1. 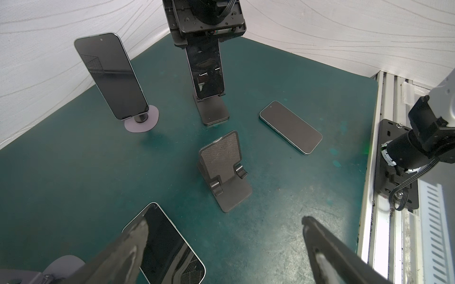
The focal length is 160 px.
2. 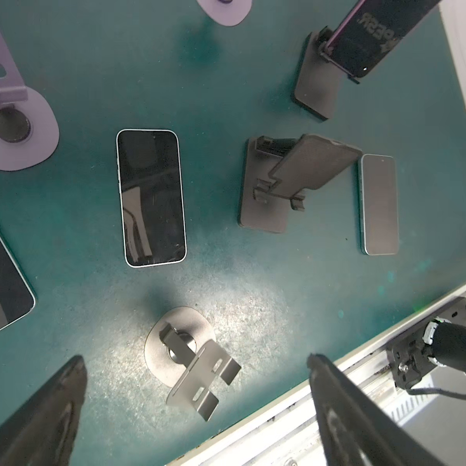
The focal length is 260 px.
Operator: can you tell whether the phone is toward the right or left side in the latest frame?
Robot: Left
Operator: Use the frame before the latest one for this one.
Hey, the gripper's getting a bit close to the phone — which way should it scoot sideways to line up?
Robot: Left
